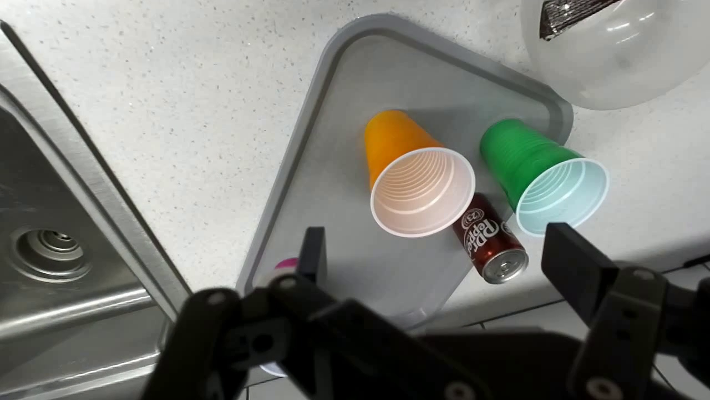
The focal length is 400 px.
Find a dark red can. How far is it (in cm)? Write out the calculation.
Pixel: (496, 251)
Endpoints: (468, 255), (507, 226)
Size in pixels = √((507 - 468)² + (255 - 226)²) = 49 px
Real size ≈ 5.3 cm
Distance from the camera = focal length × real size / size in pixels = 400 × 5.3 / 49 = 43.3 cm
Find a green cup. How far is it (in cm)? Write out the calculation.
Pixel: (536, 164)
Endpoints: (482, 155), (593, 213)
Size in pixels = √((593 - 482)² + (213 - 155)²) = 125 px
Real size ≈ 12.6 cm
Distance from the camera = focal length × real size / size in pixels = 400 × 12.6 / 125 = 40.3 cm
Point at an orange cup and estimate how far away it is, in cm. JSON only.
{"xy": [422, 178], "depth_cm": 40.7}
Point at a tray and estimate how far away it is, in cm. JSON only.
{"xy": [390, 67], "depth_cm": 39.9}
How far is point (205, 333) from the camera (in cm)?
9.3
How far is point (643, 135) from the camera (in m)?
0.51
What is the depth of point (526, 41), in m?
0.36
